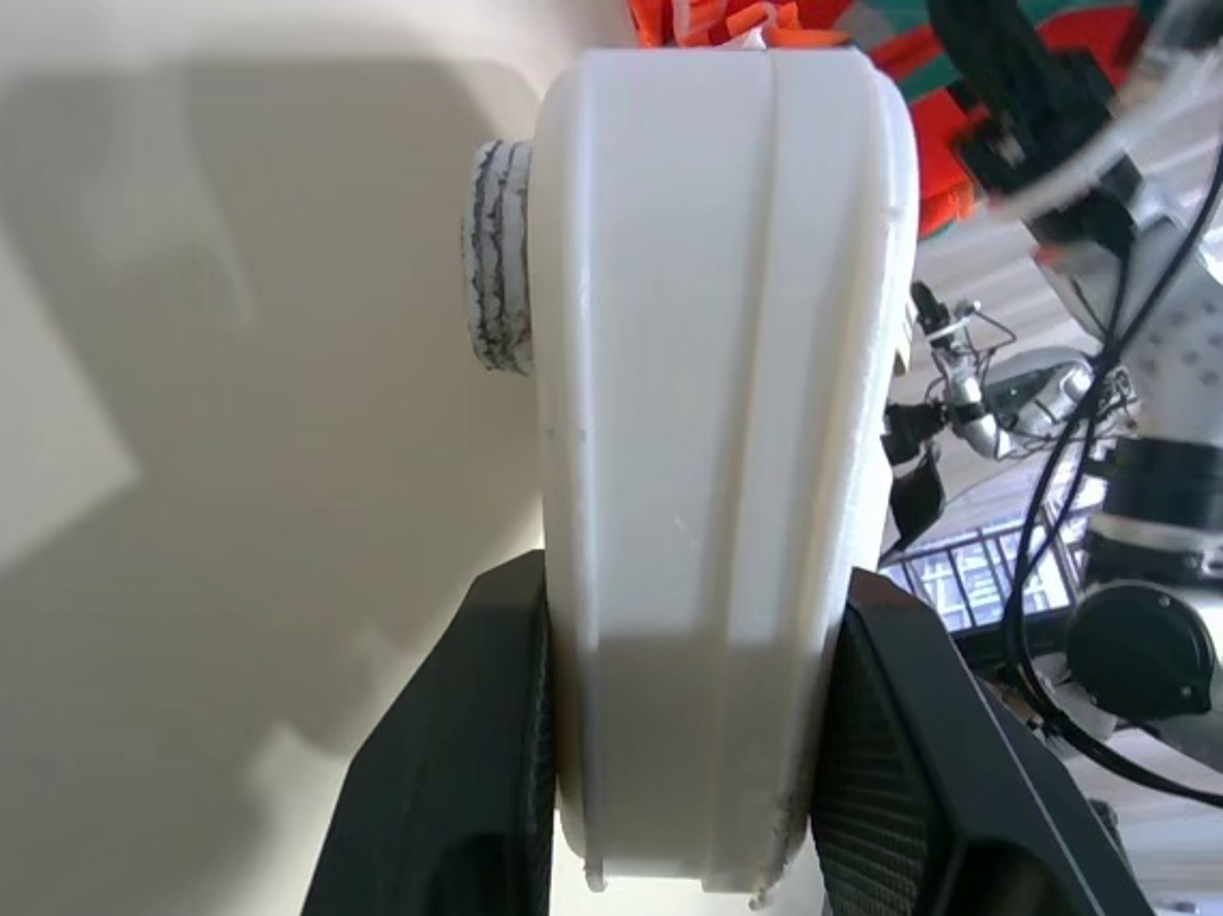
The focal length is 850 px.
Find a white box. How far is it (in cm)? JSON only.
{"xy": [713, 430], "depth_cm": 6.4}
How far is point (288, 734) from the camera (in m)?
0.100
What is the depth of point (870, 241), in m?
0.062
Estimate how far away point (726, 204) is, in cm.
6.3
